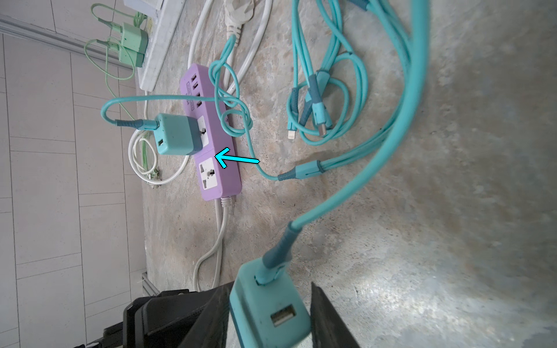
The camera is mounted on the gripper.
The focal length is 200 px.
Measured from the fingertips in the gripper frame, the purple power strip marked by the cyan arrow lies two inches to the left, zero inches up and seven inches forward.
